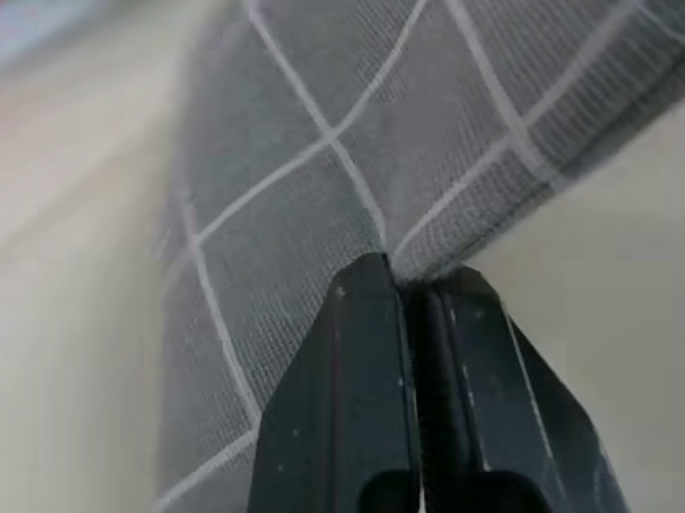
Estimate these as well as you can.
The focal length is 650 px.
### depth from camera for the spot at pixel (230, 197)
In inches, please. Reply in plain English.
Measured from the camera, the spot at pixel (230, 197) is 5.4 in away.

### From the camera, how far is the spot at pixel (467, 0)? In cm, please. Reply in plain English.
The camera sees the spot at pixel (467, 0) at a depth of 8.9 cm.

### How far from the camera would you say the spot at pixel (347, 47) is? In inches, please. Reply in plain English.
The camera sees the spot at pixel (347, 47) at a depth of 4.8 in.

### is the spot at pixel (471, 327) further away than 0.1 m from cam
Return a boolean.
false

